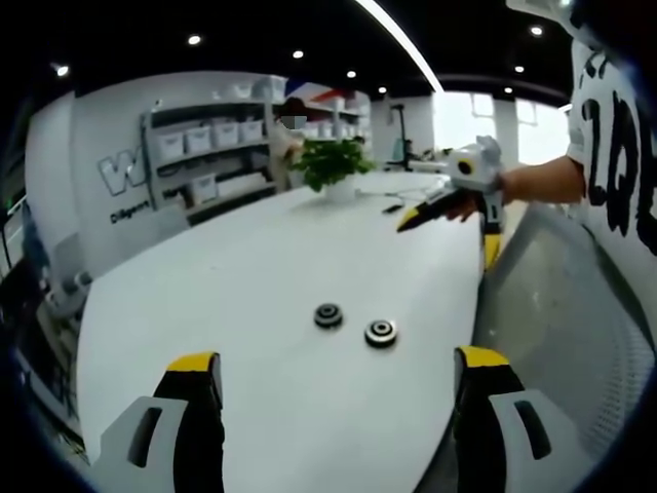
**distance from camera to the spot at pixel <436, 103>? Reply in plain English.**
Its depth is about 3.63 m.

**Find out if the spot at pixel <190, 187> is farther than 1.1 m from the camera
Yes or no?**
yes

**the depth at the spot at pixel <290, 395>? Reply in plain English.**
Close to 0.21 m.

